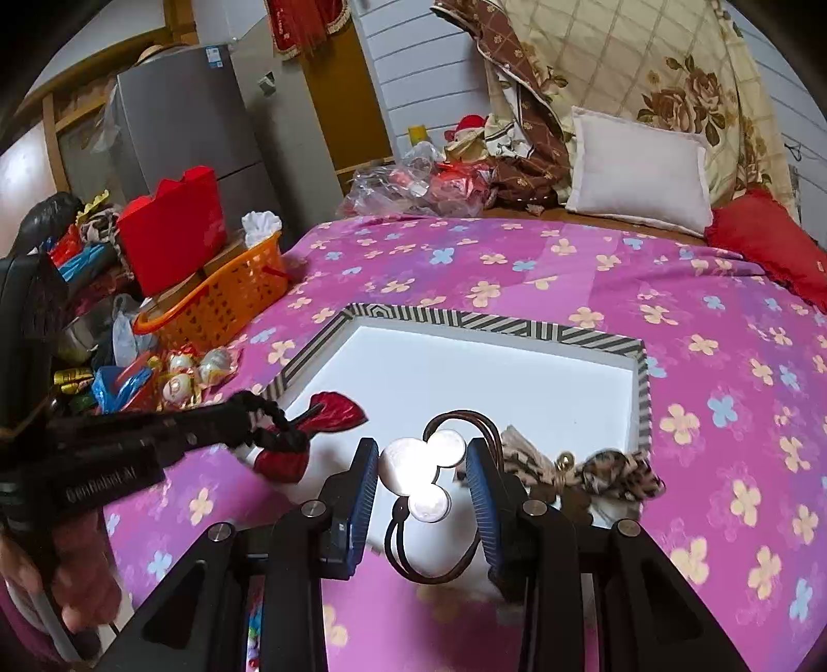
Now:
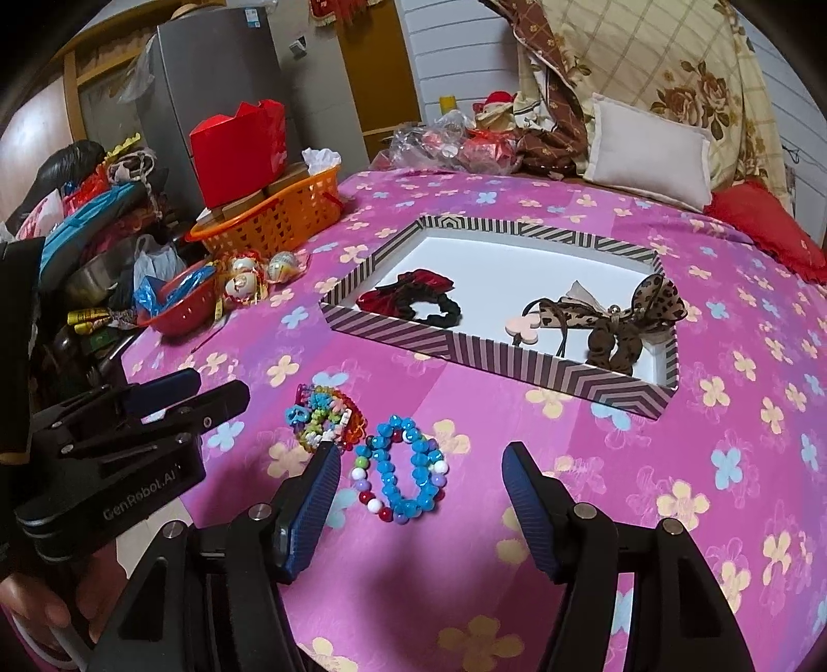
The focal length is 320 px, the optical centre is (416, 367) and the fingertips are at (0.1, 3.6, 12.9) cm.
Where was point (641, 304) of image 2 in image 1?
[596, 474]
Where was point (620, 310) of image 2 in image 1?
[571, 465]
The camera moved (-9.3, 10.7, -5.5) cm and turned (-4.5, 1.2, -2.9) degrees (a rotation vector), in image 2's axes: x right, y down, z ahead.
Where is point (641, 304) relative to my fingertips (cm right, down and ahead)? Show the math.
Match in image 1: (596, 474)
Lens distortion: too large to triangulate
Depth ≈ 21.7 cm
Right of the camera ≈ 19.0 cm
Down from the camera ≈ -5.3 cm
From the fingertips = (right, down, depth) - fingertips = (19.0, -5.3, 21.7) - (0.1, 3.6, 12.9) = (18.9, -8.9, 8.8) cm
Between the fingers? no
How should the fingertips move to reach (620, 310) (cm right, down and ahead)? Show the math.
Match in image 1: (571, 465)
Lens distortion: too large to triangulate
Depth ≈ 25.5 cm
Right of the camera ≈ 19.4 cm
Down from the camera ≈ -5.4 cm
From the fingertips = (right, down, depth) - fingertips = (19.4, -5.4, 25.5) - (0.1, 3.6, 12.9) = (19.3, -9.0, 12.6) cm
Between the fingers? no
